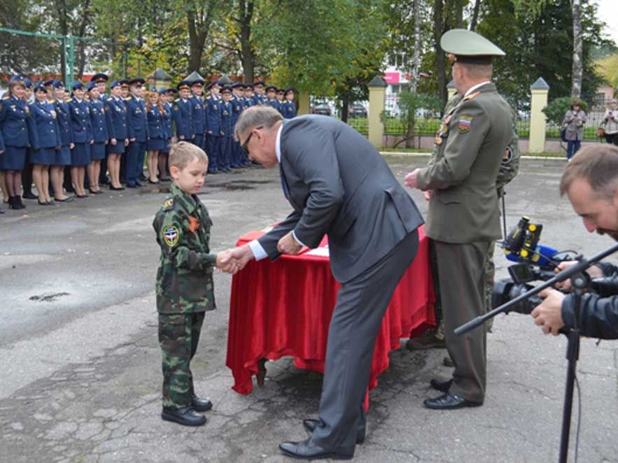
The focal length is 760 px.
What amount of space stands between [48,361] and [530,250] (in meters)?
3.52

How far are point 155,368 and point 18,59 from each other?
22.1 metres

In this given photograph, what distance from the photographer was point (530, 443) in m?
4.07

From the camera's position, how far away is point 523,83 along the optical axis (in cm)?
3696

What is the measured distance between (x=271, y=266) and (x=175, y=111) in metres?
13.4

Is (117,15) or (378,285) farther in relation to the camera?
(117,15)

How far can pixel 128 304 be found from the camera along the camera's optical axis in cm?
673

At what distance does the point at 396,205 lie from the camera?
3.71 metres

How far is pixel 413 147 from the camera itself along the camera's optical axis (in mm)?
27518

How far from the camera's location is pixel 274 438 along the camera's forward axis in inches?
160

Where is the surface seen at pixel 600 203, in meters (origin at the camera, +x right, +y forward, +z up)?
(0.99, 2.59, 0.10)

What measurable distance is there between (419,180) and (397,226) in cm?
82

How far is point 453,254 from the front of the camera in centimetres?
446

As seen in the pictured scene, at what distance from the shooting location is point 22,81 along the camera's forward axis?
12657mm

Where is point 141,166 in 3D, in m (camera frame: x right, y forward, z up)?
(-3.53, 15.96, 1.38)

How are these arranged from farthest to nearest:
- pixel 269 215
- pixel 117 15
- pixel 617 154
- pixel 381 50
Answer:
pixel 381 50 → pixel 117 15 → pixel 269 215 → pixel 617 154

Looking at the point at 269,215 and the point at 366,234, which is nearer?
the point at 366,234

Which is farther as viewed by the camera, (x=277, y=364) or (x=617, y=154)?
(x=277, y=364)

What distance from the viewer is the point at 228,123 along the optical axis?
748 inches

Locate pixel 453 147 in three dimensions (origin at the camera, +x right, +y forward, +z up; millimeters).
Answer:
(817, 4306, 472)

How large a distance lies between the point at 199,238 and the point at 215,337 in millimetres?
1851

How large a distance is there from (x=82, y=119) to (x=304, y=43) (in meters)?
11.2

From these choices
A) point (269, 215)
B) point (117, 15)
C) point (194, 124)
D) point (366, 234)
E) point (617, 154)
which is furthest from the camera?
point (117, 15)
